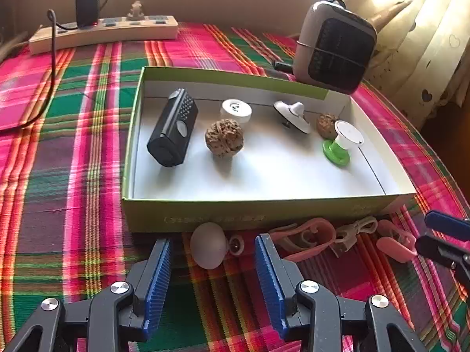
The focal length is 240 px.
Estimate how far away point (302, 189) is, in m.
0.187
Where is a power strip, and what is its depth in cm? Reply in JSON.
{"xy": [154, 27], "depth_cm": 32.4}
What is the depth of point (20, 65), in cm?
25.2
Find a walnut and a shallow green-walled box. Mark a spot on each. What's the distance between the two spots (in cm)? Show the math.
Walnut: at (224, 136), depth ≈ 17.2 cm
Shallow green-walled box: at (282, 178), depth ≈ 18.9 cm
Offset across the image ≈ 5.6 cm
Depth offset = 18.9 − 17.2 = 1.7 cm
Straight-line distance = √(offset across the image² + depth offset²) = √(5.6² + 1.7²) = 5.9 cm
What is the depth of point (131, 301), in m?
0.074
